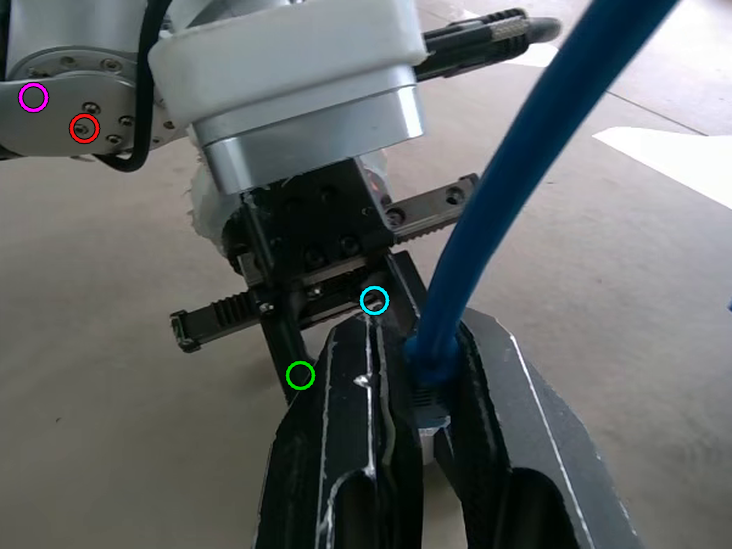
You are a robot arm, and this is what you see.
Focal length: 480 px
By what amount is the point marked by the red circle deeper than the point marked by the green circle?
3.8 cm
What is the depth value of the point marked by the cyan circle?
15.5 cm
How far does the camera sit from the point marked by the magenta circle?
15.6 cm
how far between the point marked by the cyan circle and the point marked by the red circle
12.4 cm
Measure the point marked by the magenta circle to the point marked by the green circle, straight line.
12.8 cm
